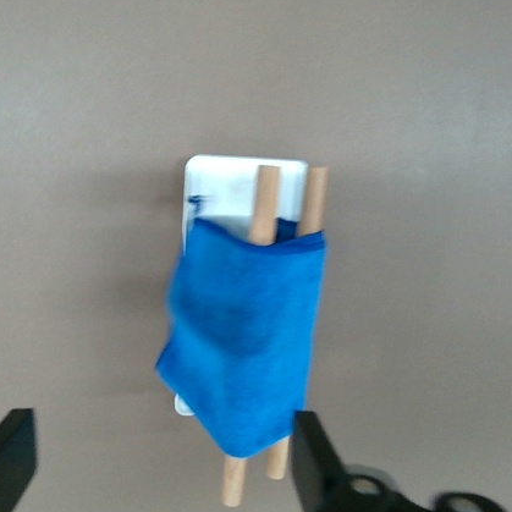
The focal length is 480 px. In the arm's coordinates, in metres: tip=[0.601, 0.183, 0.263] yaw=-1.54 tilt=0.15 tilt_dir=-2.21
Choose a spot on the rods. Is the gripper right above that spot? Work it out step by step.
Rods: pixel (264, 204)
Going straight down, the gripper lands at: (147, 282)
Gap right in the image ≈ 0.073 m
Gap up in the image ≈ 0.073 m
Image right, in the arm's axes = (cos(yaw), sin(yaw)) = (cos(-1.54), sin(-1.54)) = (0.031, -1.000)
Image up, in the arm's axes = (-sin(yaw), cos(yaw)) = (1.000, 0.031)
Move = gap right * image right + gap up * image up = 0.073 * (0.031, -1.000) + 0.073 * (1.000, 0.031) = (0.075, -0.071) m
Target = tip + move = (0.601, 0.183) + (0.075, -0.071) = (0.676, 0.112) m
Distance to move = sqrt(0.075^2 + (-0.071)^2) = 0.103 m
Lined up (within 0.02 m)? 0.103 >= 0.02, so no
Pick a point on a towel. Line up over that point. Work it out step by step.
Towel: pixel (245, 340)
Going straight down, the gripper lands at: (147, 282)
Gap right in the image ≈ 0.059 m
Gap up in the image ≈ -0.013 m
Image right, in the arm's axes = (cos(yaw), sin(yaw)) = (cos(-1.54), sin(-1.54)) = (0.031, -1.000)
Image up, in the arm's axes = (-sin(yaw), cos(yaw)) = (1.000, 0.031)
Move = gap right * image right + gap up * image up = 0.059 * (0.031, -1.000) + (-0.013) * (1.000, 0.031) = (-0.011, -0.059) m
Target = tip + move = (0.601, 0.183) + (-0.011, -0.059) = (0.590, 0.124) m
Distance to move = sqrt((-0.011)^2 + (-0.059)^2) = 0.060 m
Lined up to begin with (within 0.02 m)? 0.060 >= 0.02, so no
